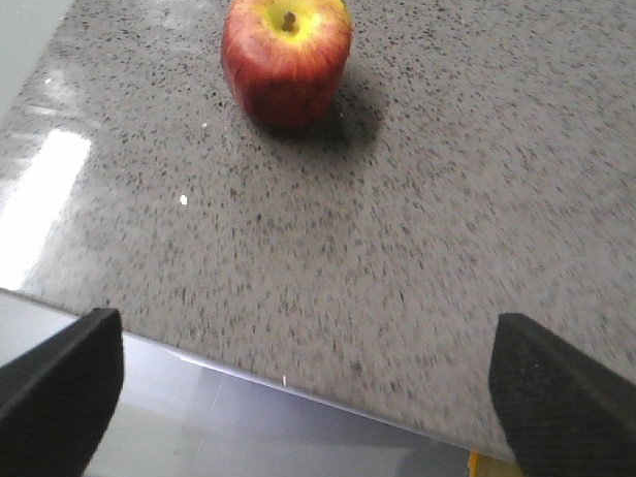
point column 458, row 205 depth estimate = 27.5 centimetres
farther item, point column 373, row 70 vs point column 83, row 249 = point column 373, row 70
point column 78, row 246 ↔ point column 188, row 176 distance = 6.7 centimetres
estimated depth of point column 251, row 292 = 25.9 centimetres
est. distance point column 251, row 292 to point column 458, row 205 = 11.9 centimetres
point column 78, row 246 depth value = 26.4 centimetres
